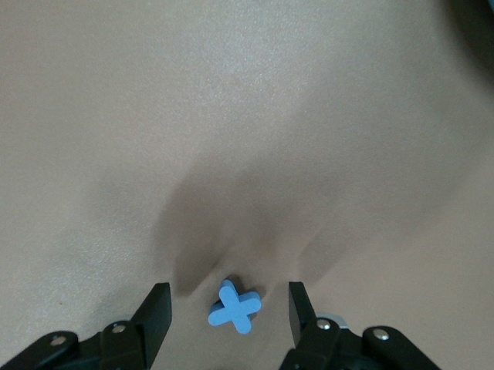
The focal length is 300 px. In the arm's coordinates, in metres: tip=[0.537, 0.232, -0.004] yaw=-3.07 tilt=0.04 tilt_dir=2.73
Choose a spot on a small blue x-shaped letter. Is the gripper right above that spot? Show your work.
Small blue x-shaped letter: pixel (235, 307)
Going straight down, the gripper lands at: (229, 294)
Gap right in the picture ≈ 0.004 m
Gap up in the picture ≈ -0.005 m
Picture right, in the arm's axes = (cos(yaw), sin(yaw)) = (cos(-3.07), sin(-3.07)) = (-0.997, -0.072)
Picture up, in the arm's axes = (-sin(yaw), cos(yaw)) = (0.072, -0.997)
Move = gap right × picture right + gap up × picture up = 0.004 × (-0.997, -0.072) + (-0.005) × (0.072, -0.997) = (-0.004, 0.005) m
Target = tip + move = (0.537, 0.232) + (-0.004, 0.005) = (0.533, 0.237) m
Length of the move = √((-0.004)² + 0.005²) = 0.006 m
Lined up (within 0.02 m)? 0.006 < 0.02, so yes
